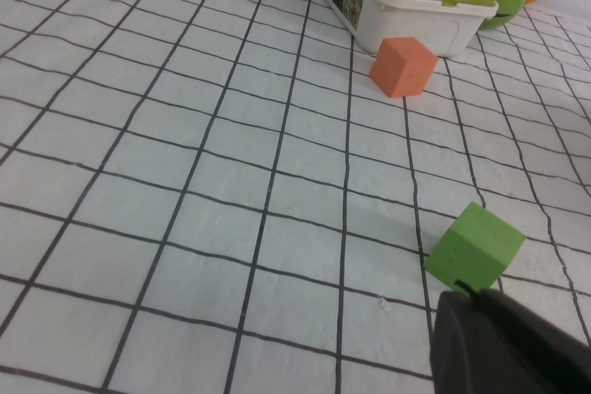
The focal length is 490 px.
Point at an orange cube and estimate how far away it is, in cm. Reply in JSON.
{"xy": [403, 67], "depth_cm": 38.1}
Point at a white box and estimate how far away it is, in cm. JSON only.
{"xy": [412, 25], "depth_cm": 42.6}
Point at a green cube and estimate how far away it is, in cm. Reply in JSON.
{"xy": [474, 255], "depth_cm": 25.3}
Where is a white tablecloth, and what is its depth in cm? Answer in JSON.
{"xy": [154, 164], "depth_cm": 28.4}
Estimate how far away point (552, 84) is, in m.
0.493
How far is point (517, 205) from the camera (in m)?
0.340
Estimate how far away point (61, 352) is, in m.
0.197
